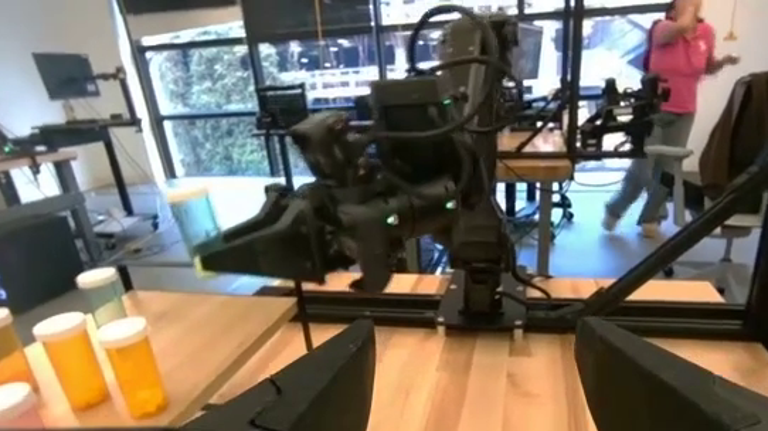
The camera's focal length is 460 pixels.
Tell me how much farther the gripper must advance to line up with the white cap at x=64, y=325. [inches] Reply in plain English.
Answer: The fingertips would draw level with the white cap at x=64, y=325 after a forward move of 6 inches.
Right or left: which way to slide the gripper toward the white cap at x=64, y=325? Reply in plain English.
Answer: Compared with the jaws, the white cap at x=64, y=325 is off to the left.
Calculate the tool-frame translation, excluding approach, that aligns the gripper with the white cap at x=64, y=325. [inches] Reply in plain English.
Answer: In the gripper frame, pointing the fingers straight at the white cap at x=64, y=325 calls for a shift of 10 inches to the left and 3 inches down.
